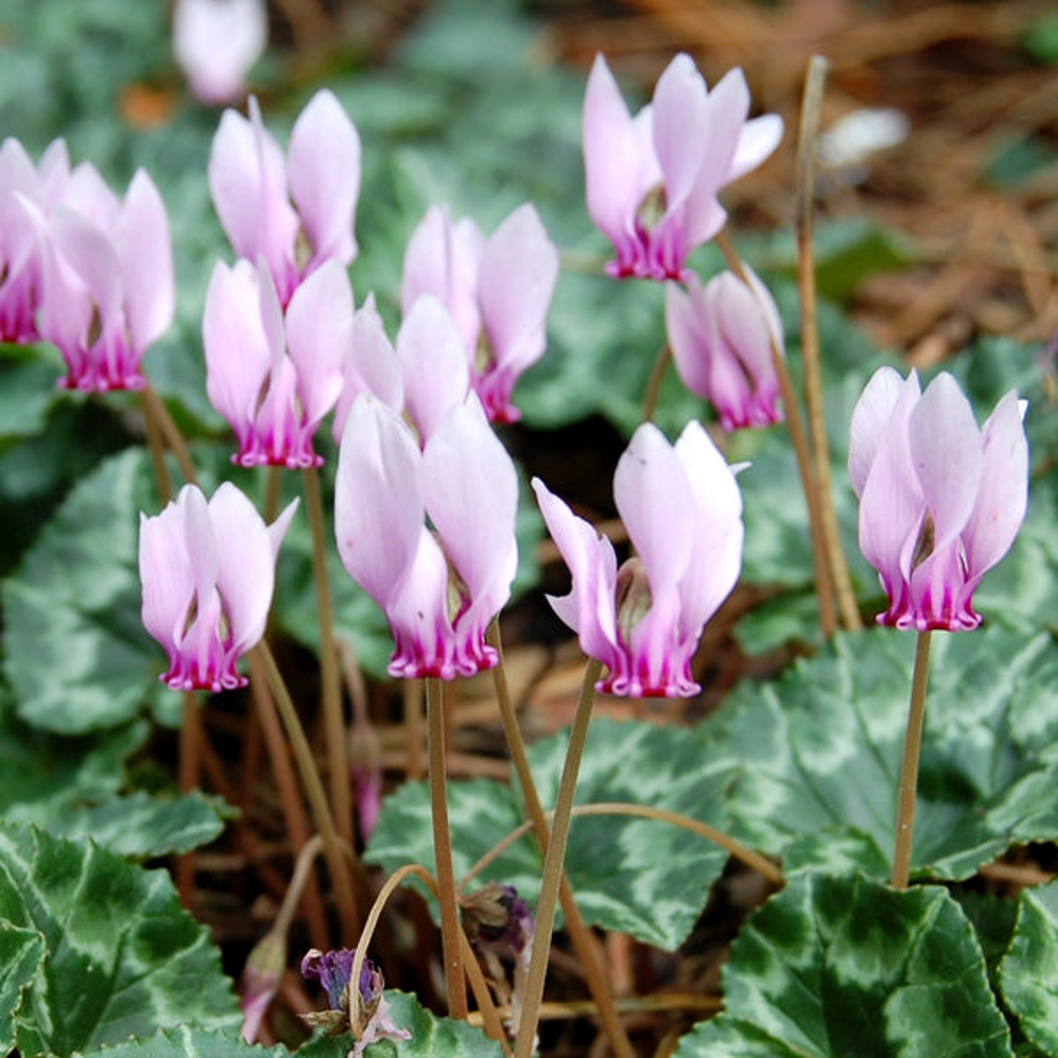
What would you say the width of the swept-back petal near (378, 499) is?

roughly 0.8 cm

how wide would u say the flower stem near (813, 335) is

Roughly 0.2 cm.

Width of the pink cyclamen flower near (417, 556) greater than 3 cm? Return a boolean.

false

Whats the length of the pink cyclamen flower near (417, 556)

I make the pink cyclamen flower near (417, 556) about 2.5 cm.

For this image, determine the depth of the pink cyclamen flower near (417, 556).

Roughly 23.2 cm.

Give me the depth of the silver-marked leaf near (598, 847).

Around 30.3 cm.

